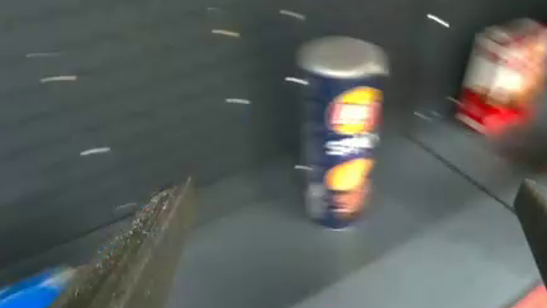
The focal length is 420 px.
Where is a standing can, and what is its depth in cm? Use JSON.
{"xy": [343, 134], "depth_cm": 41.3}
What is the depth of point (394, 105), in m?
0.591
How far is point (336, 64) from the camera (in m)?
0.382
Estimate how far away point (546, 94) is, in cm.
69.5
